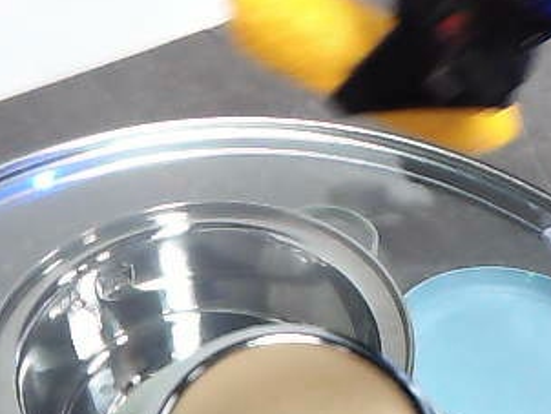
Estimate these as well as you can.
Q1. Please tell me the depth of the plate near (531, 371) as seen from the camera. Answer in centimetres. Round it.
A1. 59 cm

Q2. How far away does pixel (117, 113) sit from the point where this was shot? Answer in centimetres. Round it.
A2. 86 cm

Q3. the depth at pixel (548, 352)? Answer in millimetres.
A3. 603 mm

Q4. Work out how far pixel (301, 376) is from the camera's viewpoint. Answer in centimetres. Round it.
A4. 11 cm

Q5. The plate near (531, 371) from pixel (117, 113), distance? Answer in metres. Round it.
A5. 0.49 m

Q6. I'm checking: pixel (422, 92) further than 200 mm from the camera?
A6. yes

